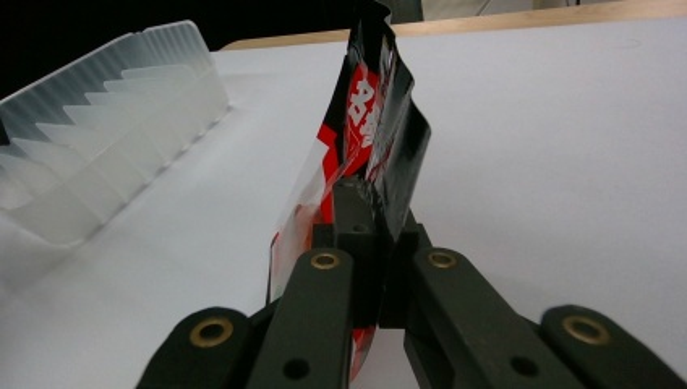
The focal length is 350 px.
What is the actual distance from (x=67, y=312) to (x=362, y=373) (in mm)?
206

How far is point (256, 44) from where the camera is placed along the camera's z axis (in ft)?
2.016

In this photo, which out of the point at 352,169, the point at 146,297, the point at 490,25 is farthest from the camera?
the point at 490,25

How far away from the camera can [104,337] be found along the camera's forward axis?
0.668ft

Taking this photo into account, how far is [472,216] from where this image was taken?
0.190 metres

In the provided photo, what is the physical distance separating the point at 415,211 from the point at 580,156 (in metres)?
0.097

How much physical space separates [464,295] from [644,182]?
0.563 feet

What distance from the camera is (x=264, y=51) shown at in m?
0.519

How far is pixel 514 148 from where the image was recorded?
21.8 cm

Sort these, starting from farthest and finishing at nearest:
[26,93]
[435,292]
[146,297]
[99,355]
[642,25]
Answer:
[26,93], [642,25], [146,297], [99,355], [435,292]

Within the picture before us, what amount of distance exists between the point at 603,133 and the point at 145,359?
285mm

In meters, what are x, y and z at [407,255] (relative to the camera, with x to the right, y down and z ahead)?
(0.014, 0.014, 0.079)

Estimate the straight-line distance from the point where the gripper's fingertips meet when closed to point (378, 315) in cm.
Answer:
3.6

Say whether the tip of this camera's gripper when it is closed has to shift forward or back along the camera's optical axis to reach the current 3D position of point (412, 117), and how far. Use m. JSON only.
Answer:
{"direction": "back", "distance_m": 0.047}

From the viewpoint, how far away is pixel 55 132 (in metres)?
0.356

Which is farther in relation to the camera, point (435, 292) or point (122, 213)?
point (122, 213)

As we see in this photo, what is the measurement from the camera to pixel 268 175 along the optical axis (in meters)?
0.276

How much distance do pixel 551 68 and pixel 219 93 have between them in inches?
12.11

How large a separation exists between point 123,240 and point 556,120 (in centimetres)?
31.9

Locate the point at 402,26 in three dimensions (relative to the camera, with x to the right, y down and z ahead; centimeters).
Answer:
(8.3, -23.2, 48.6)

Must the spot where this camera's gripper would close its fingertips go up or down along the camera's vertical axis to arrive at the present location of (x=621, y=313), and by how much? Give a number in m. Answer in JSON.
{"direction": "down", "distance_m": 0.040}

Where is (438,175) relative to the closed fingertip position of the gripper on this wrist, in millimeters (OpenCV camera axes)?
(51, -18, 107)

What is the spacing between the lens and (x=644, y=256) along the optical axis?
148 millimetres

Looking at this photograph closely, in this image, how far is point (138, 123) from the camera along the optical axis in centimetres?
29.7

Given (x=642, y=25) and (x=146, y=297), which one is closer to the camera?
(x=146, y=297)

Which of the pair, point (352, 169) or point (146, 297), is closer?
point (352, 169)

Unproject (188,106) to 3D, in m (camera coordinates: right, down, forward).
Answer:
(-0.148, -0.084, 0.338)
